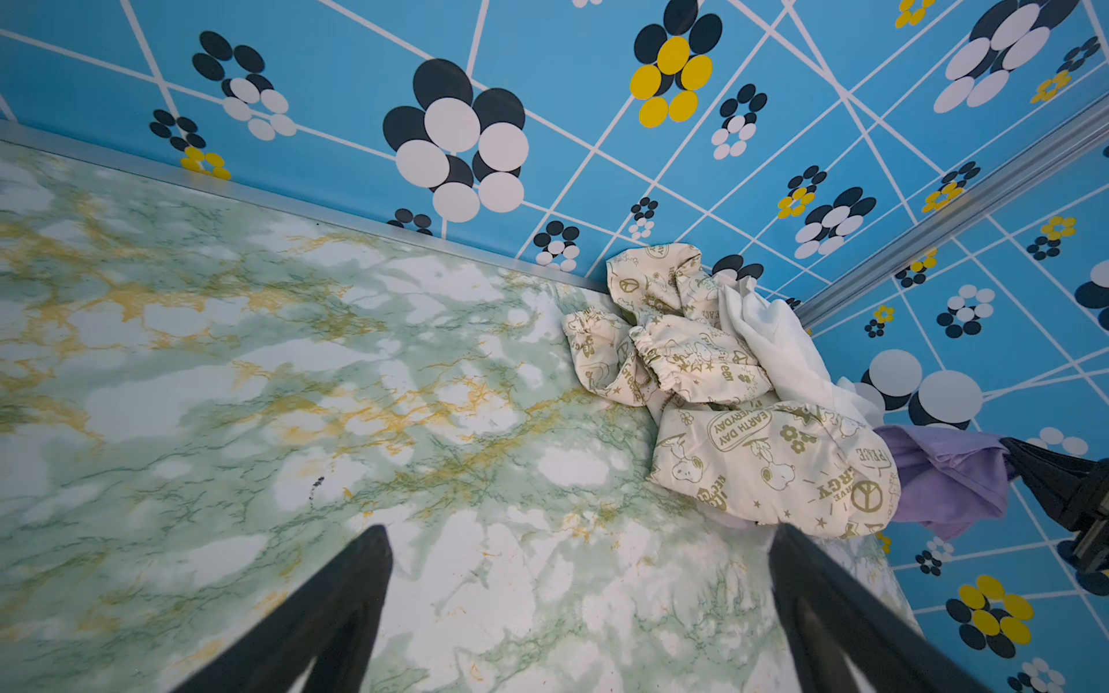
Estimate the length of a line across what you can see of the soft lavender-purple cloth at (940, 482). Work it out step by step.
Real span: about 12.9 cm
Edges: (939, 538), (942, 428)
Apparent span = sqrt((942 - 939)^2 + (538 - 428)^2) = 110 px
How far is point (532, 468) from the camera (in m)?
0.394
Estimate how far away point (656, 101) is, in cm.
42.9
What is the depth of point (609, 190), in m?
0.512
